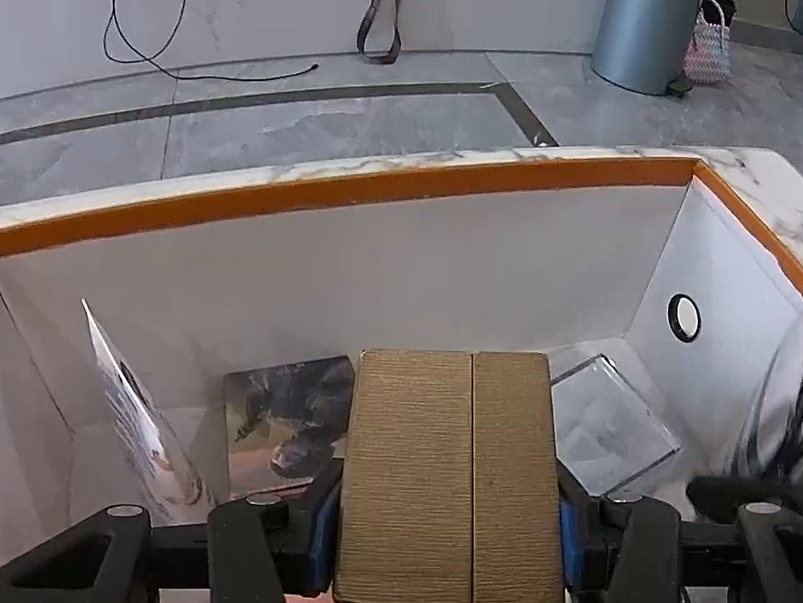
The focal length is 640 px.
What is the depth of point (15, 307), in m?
0.20
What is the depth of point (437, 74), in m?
1.47
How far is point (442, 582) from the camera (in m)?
0.11
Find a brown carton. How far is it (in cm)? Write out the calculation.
Location: (448, 547)
Opposite edges: (342, 497), (556, 501)
Span in the image = sqrt((556 - 342)**2 + (501 - 497)**2) = 214 px
Real span ~ 4.0 cm
Depth = focal length * real span / span in the image = 640 * 4.0 / 214 = 12.0 cm
